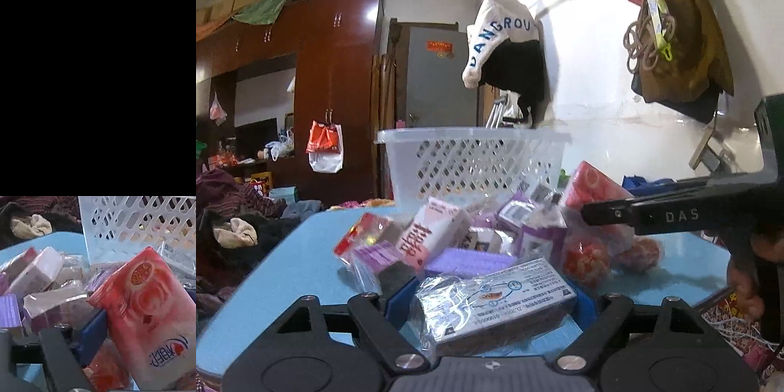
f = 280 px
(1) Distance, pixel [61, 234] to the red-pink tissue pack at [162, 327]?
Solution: 46.0 cm
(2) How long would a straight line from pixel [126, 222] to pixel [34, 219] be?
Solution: 85.2 cm
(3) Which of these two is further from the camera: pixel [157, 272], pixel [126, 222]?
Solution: pixel [126, 222]
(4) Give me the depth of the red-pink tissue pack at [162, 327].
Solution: 12.4 cm
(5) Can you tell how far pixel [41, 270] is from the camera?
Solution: 23.9 cm
